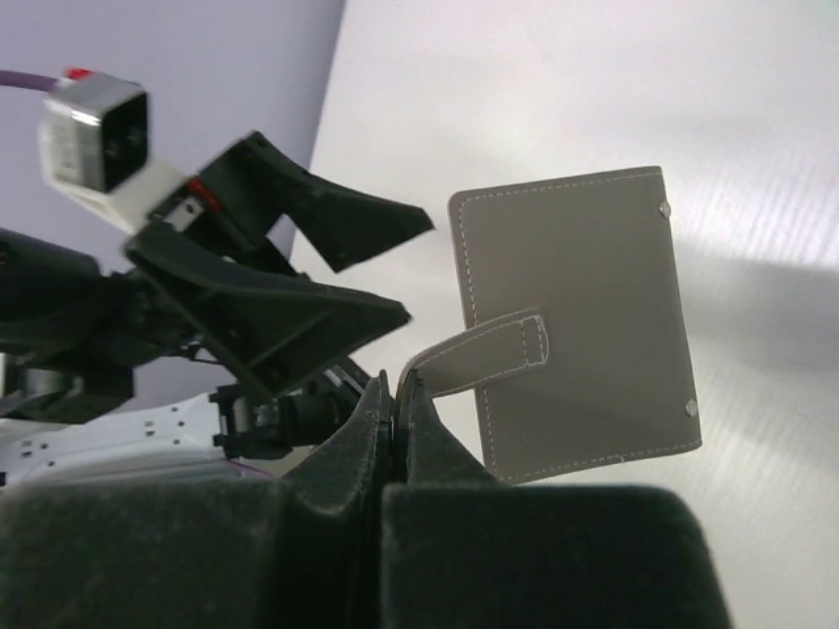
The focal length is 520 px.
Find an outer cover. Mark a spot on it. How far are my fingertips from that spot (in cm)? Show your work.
Where the fingertips would meet: at (402, 385), depth ≈ 14.9 cm
Outer cover: at (574, 248), depth ≈ 17.4 cm
Forward = object depth − fingertip depth = 17.4 − 14.9 = 2.5 cm
Right of the fingertips ≈ 5.7 cm
Down from the fingertips ≈ -4.3 cm
Total distance = √(forward² + right² + down²) = √(2.5² + 5.7² + (-4.3)²) = 7.6 cm
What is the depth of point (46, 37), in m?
0.578
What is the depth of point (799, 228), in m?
0.275
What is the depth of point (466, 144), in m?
0.489
